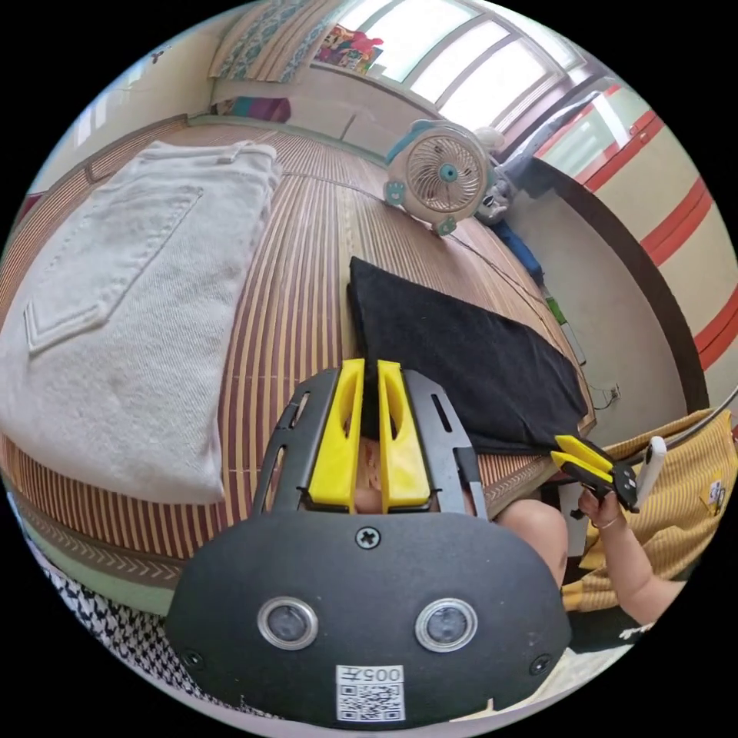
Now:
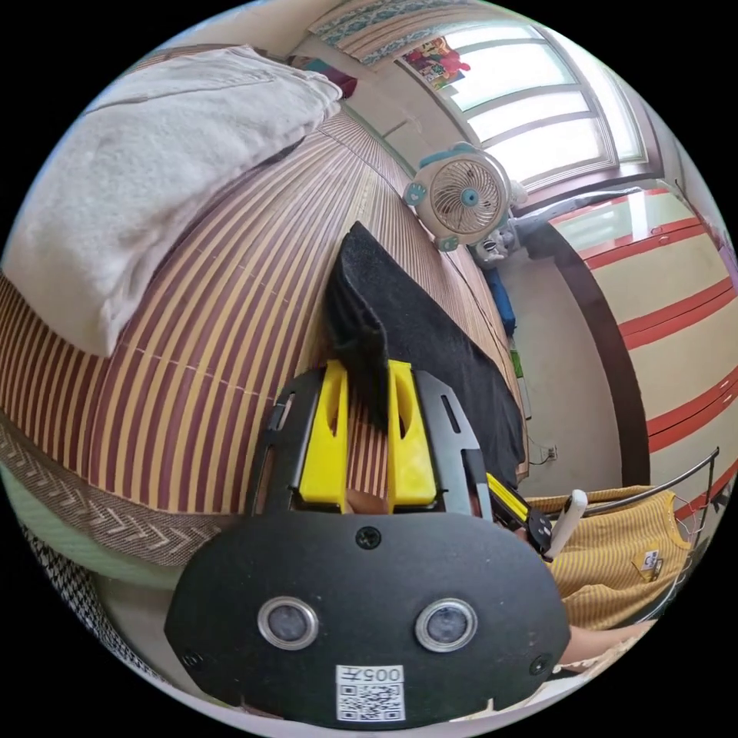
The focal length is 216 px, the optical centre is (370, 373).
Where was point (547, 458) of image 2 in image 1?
[611, 399]
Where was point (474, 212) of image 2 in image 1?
[459, 185]
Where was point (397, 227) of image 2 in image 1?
[390, 238]
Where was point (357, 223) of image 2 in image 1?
[353, 259]
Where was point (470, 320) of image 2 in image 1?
[493, 292]
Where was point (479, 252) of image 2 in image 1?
[481, 211]
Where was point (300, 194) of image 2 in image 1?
[290, 266]
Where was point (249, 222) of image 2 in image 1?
[261, 323]
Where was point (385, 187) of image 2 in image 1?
[364, 200]
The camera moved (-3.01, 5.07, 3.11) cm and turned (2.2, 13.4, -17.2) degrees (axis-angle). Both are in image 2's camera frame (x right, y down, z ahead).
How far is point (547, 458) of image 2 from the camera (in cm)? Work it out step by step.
Same point in image 1: (611, 399)
Lens distortion: too large to triangulate
Depth by eye ~ 116.2 cm
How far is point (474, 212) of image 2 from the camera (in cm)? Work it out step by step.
Same point in image 1: (459, 185)
Lens distortion: too large to triangulate
Depth by eye ~ 51.8 cm
